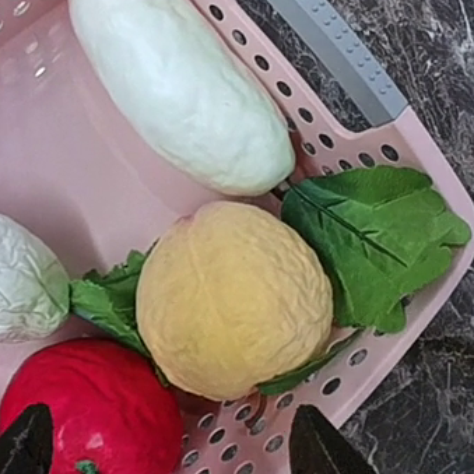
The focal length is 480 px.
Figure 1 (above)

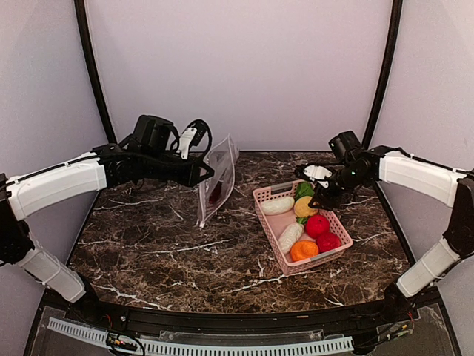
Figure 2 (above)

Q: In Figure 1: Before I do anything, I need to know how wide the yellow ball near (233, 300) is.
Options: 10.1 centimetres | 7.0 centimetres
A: 7.0 centimetres
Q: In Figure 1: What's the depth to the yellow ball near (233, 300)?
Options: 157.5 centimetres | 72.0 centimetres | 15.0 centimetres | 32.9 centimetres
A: 15.0 centimetres
